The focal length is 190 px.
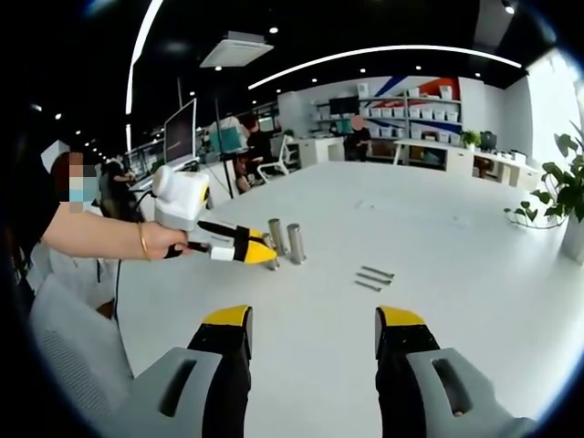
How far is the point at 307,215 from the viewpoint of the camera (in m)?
0.48

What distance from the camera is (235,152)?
182.4 centimetres

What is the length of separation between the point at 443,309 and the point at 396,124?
216.14 inches

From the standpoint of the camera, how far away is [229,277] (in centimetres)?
29.7

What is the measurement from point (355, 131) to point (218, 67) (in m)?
3.31

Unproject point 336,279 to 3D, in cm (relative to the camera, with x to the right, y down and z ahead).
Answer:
(4.7, 8.2, 27.1)

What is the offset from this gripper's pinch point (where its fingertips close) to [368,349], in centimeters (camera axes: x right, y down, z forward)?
(6.4, 7.2, 3.9)

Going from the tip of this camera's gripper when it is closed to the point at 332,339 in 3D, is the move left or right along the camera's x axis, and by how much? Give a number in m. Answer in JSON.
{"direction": "right", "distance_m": 0.028}

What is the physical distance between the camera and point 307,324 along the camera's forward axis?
0.21 meters

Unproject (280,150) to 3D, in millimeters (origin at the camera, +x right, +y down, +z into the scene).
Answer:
(-314, -983, 2482)

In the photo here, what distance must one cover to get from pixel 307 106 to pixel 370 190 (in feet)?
20.34

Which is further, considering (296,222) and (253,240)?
(296,222)

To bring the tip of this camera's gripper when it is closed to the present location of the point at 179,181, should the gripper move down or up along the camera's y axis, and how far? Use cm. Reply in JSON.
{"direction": "up", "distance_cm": 11.2}

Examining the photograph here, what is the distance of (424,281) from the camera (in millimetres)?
234

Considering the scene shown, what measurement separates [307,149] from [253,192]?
3.12 m

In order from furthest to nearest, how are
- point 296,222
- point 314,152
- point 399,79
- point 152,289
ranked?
point 399,79, point 314,152, point 296,222, point 152,289

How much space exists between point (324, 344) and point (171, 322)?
0.22 meters

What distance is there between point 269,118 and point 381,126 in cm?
359.7

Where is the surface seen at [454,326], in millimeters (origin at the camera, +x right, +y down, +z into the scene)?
(182, 124, 155)

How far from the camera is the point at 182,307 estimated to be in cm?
23.5

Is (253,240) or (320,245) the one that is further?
(320,245)

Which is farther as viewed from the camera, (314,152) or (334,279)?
(314,152)

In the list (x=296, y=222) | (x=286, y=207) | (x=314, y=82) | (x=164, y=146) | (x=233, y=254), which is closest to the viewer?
(x=233, y=254)

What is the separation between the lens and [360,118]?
3.79 meters

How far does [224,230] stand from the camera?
0.27m

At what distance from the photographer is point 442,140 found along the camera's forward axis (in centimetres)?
367.8

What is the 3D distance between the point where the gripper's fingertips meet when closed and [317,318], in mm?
104
